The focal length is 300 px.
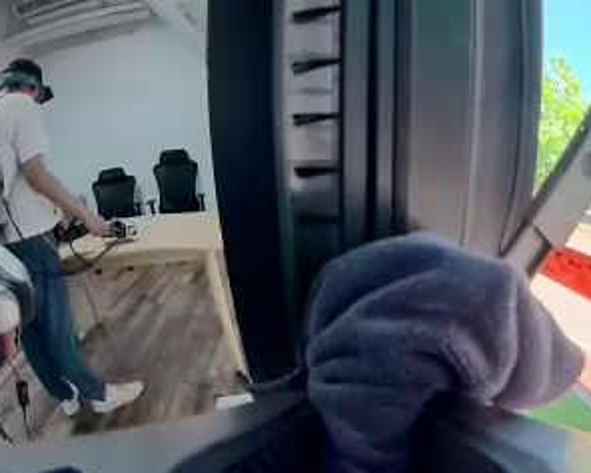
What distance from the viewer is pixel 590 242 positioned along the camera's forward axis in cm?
277.0

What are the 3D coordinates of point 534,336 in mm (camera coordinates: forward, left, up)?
(77, -78, -35)

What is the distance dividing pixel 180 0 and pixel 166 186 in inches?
85.62

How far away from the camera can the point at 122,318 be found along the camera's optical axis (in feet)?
8.32

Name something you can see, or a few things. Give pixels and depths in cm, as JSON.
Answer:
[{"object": "cloth", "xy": [422, 340], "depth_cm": 7.8}]

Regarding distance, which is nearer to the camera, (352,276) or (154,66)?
(352,276)

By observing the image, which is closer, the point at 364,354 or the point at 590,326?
the point at 364,354

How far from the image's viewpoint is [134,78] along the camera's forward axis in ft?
10.86

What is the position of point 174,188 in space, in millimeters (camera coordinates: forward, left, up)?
(3466, 1384, 536)

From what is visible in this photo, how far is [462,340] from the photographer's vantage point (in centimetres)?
7.7

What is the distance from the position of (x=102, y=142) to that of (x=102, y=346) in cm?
250.8

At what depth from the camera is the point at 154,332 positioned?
231.7 centimetres

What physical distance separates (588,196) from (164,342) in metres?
2.51

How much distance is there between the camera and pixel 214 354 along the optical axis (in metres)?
2.03

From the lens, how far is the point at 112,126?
3477mm

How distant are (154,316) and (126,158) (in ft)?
6.86

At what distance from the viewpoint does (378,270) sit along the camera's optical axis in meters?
0.09

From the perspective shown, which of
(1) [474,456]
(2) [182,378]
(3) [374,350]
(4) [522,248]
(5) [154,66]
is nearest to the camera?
(1) [474,456]
